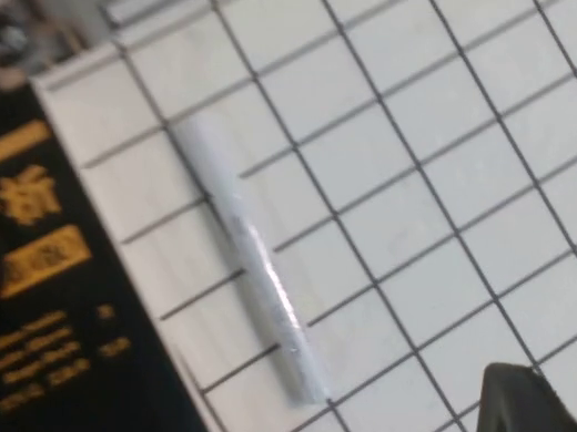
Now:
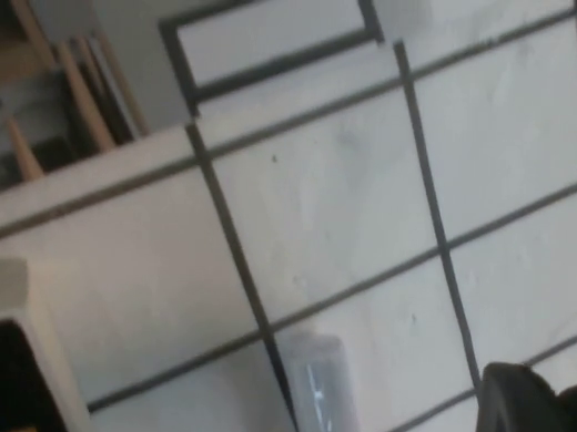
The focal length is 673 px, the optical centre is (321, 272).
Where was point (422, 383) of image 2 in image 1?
[252, 147]
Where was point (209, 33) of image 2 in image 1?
out of view
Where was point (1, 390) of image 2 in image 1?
[10, 109]
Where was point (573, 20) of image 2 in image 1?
out of view
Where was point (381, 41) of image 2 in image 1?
out of view
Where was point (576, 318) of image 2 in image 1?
[340, 101]
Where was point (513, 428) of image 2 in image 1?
on the gripper
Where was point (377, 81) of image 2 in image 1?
out of view
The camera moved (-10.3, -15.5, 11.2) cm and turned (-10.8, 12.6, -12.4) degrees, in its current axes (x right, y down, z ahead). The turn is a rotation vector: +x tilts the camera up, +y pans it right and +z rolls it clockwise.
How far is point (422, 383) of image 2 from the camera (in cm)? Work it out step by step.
In image 1: (252, 147)
Lens distortion: small
Without the rotation = (252, 147) rotated by (10.8, -12.6, 12.4) degrees = (135, -30)
Shift in y = -30 - 383 = -413 px
Pixels from centre = -30 - 272 = -302 px
Depth = (focal length * move down - pixels from centre * move ahead) / shift = (673 * (-15.5) - (-302) * 11.2) / (-413) = (-10431.5 - (-3382.4)) / (-413) = -7049.1 / (-413) = 17.1 cm
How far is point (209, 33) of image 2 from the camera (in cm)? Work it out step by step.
In image 1: out of view, so can't triangulate
Depth: about 13.2 cm
